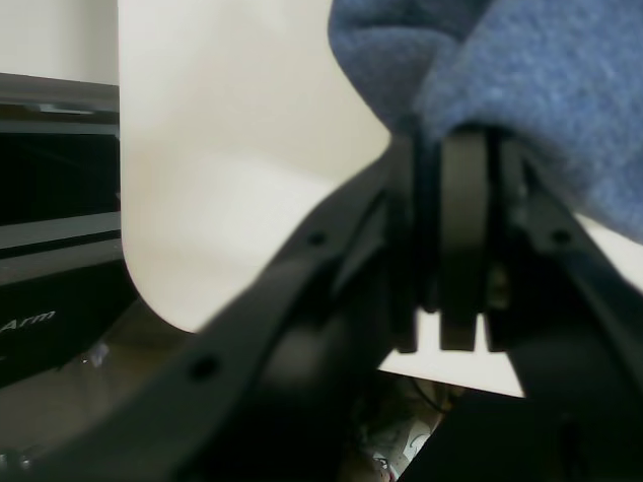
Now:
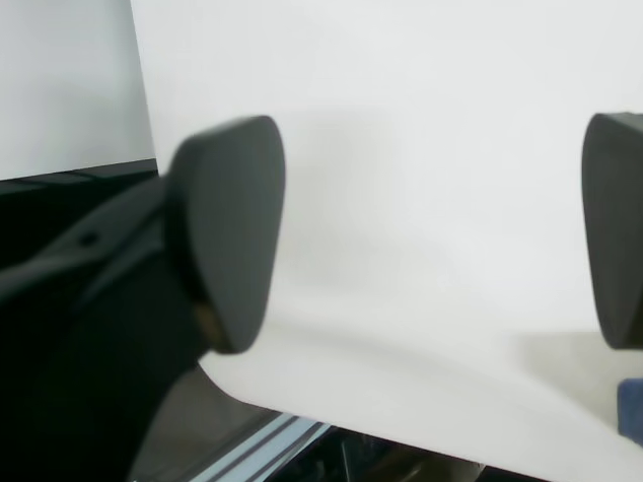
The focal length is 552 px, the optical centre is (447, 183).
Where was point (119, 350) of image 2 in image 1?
on the gripper
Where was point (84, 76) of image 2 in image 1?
out of view
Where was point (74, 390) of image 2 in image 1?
on the gripper
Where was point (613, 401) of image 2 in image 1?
hidden
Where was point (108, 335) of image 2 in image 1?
on the gripper
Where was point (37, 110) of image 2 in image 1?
out of view
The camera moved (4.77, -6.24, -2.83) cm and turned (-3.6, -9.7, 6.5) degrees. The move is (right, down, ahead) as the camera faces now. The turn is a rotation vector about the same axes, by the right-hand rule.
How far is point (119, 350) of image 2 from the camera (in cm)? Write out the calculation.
Same point in image 1: it moves with the camera, so can't triangulate
Estimated depth ~ 7.2 cm
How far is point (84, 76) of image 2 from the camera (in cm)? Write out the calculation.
Same point in image 1: out of view, so can't triangulate
Estimated depth ~ 48.2 cm
